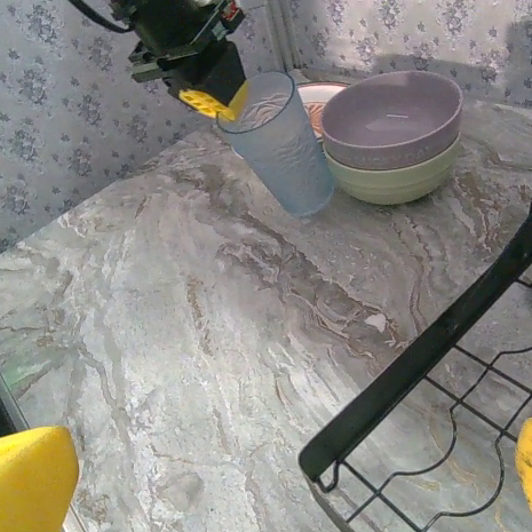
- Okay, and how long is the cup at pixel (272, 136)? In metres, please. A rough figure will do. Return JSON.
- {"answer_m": 0.15}
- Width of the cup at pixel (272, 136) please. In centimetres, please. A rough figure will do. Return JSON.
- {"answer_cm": 7}
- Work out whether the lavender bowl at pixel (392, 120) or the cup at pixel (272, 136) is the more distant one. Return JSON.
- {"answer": "lavender bowl"}
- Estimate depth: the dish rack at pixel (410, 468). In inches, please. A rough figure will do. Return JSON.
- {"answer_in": 13}
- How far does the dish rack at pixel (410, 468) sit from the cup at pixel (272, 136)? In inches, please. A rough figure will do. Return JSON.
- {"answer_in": 12}
